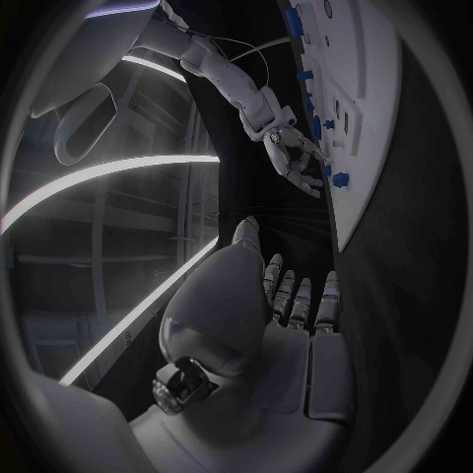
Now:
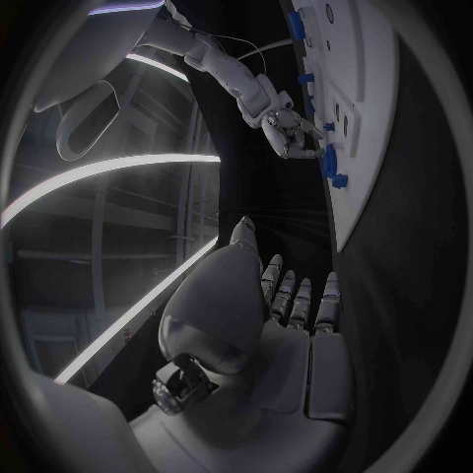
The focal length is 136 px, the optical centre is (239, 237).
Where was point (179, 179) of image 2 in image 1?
[179, 180]
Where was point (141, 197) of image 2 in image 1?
[141, 199]
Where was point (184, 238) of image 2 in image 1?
[185, 239]
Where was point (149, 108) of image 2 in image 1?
[147, 110]
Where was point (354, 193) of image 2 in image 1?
[355, 192]
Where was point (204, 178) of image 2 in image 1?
[203, 179]
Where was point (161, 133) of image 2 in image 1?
[159, 134]
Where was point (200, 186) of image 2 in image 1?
[200, 187]
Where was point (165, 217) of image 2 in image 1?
[165, 218]
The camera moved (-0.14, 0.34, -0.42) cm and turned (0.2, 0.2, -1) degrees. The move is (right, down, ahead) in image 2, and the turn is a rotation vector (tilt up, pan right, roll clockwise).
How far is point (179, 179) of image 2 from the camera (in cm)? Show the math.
In image 1: (179, 180)
Lens distortion: too large to triangulate
Depth ~ 245.0 cm
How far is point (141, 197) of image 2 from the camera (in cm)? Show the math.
In image 1: (141, 199)
Lens distortion: too large to triangulate
Depth ~ 179.7 cm
